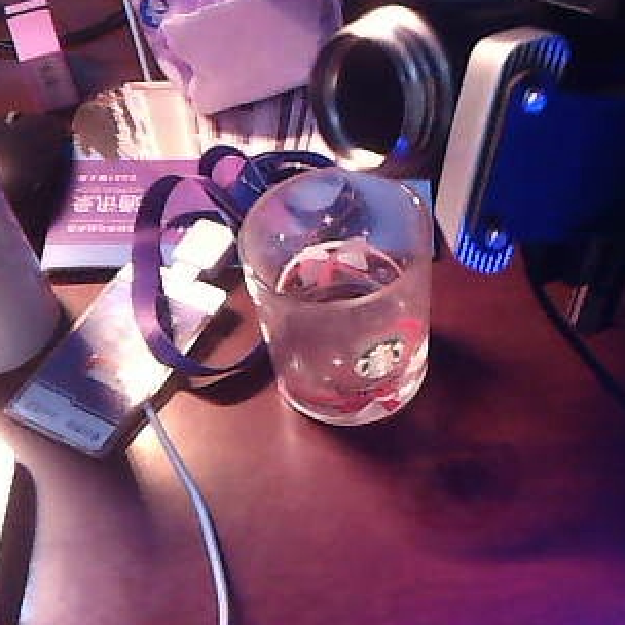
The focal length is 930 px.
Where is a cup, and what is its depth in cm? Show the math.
Pixel: (334, 239)
Opposite edges: (251, 296), (428, 296)
Size in the image = 428 - 251 = 177 px
Real size: about 7.2 cm
Distance from the camera = focal length * real size / size in the image = 930 * 7.2 / 177 = 37.8 cm
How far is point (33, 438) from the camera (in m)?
0.433
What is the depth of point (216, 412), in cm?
43.6
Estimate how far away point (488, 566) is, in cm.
38.5
